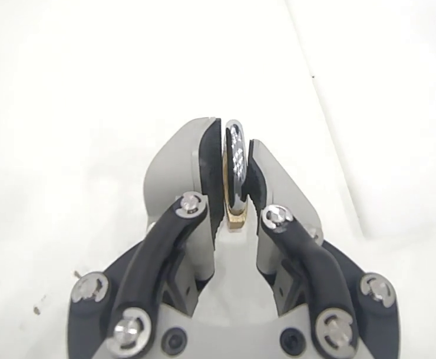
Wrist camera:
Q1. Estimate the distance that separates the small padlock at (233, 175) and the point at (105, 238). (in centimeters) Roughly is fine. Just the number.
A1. 8

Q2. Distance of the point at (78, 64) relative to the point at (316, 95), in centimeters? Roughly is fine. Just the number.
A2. 16

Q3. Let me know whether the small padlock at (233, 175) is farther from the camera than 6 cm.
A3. yes

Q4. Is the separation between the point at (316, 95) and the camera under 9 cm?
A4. no

